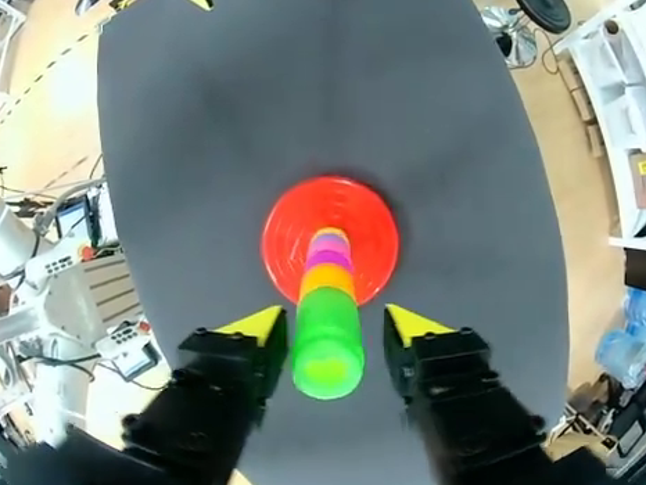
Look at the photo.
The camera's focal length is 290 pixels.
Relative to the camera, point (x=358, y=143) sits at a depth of 14.2 in.
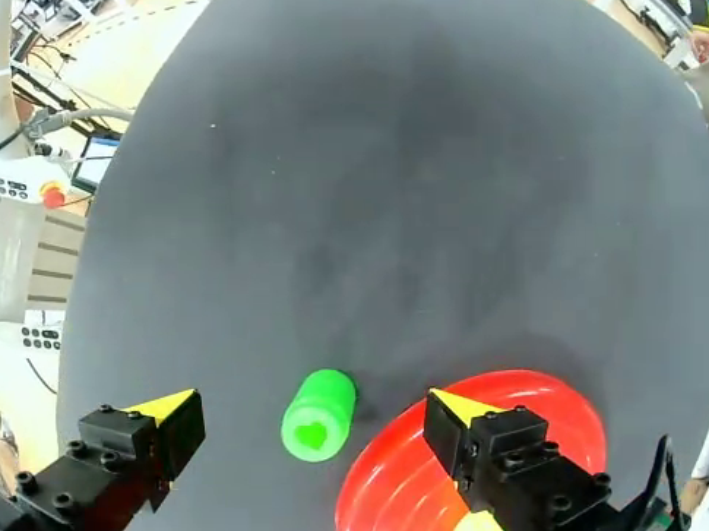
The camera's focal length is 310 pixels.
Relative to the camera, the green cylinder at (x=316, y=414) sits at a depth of 3.6 in.
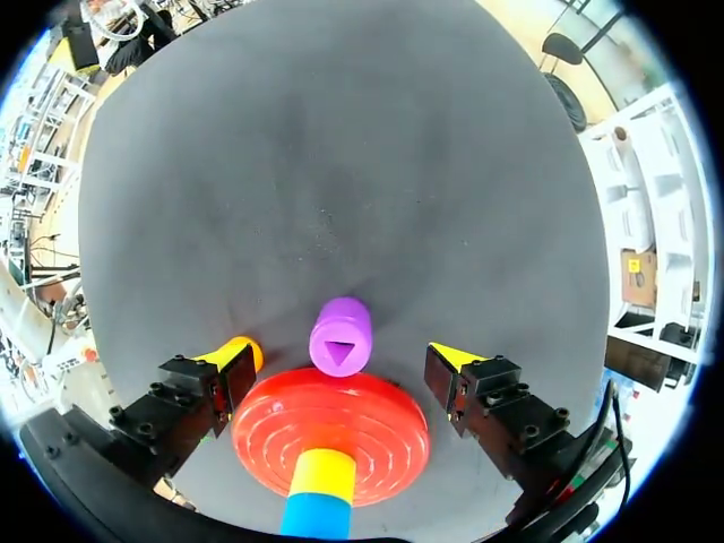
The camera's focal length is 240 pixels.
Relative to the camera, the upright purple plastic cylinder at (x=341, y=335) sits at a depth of 4.3 in.
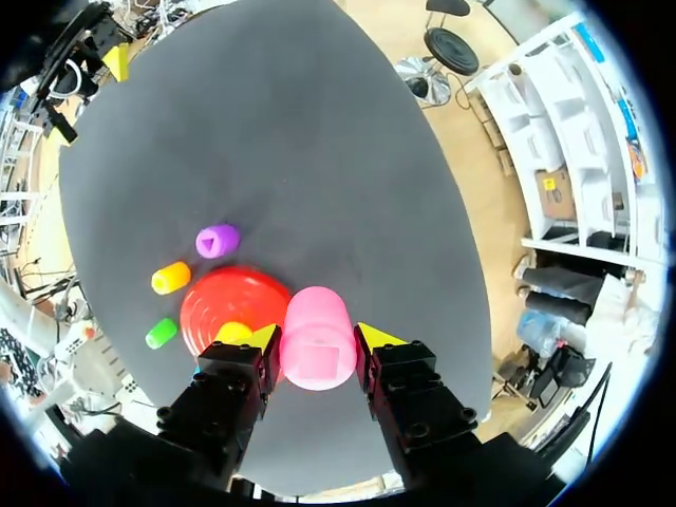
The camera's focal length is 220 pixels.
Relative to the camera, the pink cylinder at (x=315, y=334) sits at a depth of 3.4 in.
